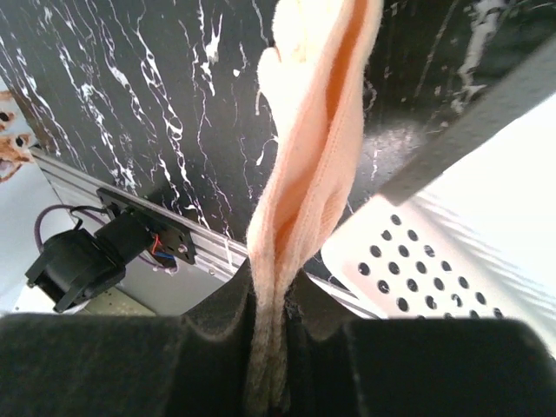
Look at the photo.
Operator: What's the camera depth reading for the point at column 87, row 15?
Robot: The camera is 31.4 centimeters from the point at column 87, row 15.
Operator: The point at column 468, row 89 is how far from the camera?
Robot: The camera is 17.5 centimeters from the point at column 468, row 89.
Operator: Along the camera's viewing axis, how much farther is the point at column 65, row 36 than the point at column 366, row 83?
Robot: I'd say 15.1 centimeters.
